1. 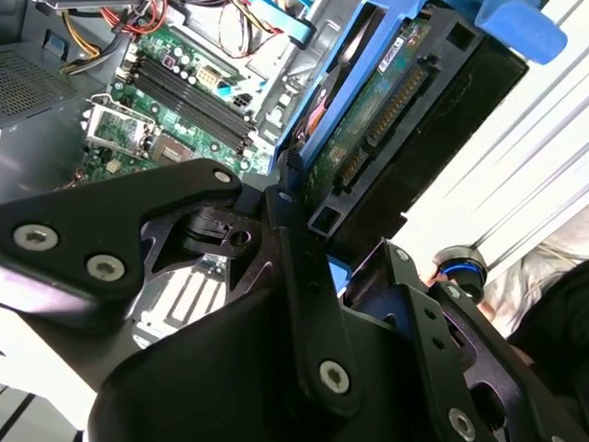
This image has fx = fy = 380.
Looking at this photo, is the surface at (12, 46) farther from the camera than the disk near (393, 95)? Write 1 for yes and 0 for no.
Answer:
1
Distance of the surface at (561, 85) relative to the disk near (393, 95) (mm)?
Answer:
363 mm
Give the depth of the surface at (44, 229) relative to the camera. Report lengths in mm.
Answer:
68 mm
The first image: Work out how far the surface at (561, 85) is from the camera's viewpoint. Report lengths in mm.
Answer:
368 mm
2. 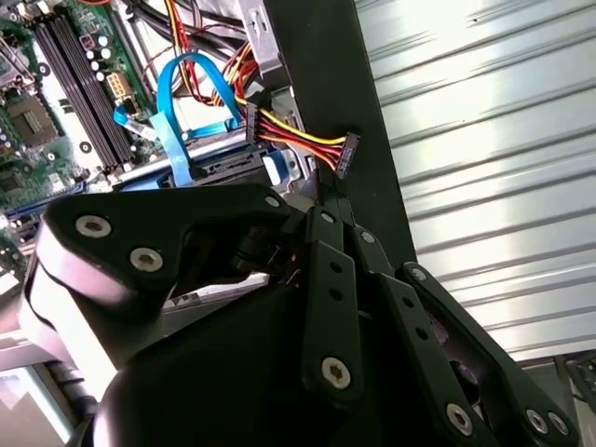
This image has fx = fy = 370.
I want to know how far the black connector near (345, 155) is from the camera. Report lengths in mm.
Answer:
160 mm
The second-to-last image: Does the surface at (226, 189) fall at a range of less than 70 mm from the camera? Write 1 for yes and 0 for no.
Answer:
0
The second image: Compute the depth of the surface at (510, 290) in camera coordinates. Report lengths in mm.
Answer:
394 mm
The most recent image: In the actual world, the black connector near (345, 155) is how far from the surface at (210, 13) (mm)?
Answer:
214 mm
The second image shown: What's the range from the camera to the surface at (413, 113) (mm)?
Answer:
330 mm
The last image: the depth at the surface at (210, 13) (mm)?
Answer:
295 mm
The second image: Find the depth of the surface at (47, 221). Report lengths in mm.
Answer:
69 mm
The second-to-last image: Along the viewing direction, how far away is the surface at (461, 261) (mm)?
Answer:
461 mm
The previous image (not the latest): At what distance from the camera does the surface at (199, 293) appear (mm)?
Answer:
487 mm
